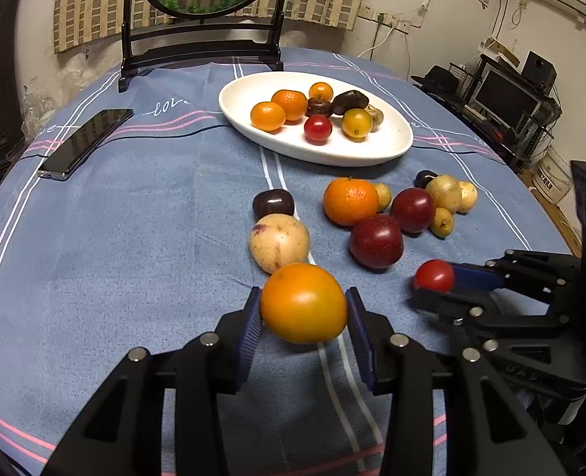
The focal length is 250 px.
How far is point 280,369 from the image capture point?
0.127 meters

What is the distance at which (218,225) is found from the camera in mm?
183

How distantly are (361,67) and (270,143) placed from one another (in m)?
0.549

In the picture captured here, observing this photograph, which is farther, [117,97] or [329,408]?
[117,97]

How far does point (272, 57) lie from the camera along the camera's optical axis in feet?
1.490

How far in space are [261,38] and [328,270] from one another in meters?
1.200

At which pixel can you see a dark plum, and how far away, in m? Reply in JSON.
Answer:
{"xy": [272, 204], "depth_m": 0.178}

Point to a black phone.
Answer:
[85, 143]

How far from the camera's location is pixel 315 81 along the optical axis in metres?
0.358

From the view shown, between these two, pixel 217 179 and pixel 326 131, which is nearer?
pixel 217 179

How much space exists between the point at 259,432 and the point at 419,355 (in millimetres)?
94

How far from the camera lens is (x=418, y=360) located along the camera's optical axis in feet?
0.211

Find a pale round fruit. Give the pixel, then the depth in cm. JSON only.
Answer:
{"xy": [279, 242], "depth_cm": 15.0}

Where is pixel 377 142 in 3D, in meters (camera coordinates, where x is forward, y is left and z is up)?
(0.293, -0.110, 0.124)

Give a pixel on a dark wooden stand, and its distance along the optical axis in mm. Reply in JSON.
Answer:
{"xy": [199, 52], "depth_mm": 401}

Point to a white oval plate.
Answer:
[384, 150]

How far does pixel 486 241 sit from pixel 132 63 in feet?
2.287

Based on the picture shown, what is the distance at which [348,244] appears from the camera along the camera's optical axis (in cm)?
18.9

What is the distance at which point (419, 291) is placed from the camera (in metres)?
0.148

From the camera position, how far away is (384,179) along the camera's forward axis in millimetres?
252

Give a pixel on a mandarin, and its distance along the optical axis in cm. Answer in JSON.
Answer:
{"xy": [351, 200], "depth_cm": 17.7}

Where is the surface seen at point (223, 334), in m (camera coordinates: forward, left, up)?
(0.084, 0.026, -0.036)
